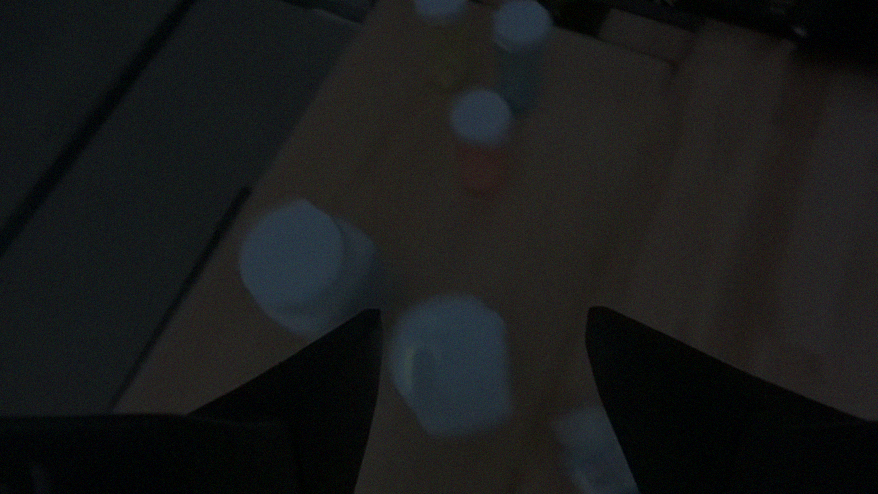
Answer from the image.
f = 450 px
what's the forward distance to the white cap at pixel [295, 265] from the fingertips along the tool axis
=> 47 mm
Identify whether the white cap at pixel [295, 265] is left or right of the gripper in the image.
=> left
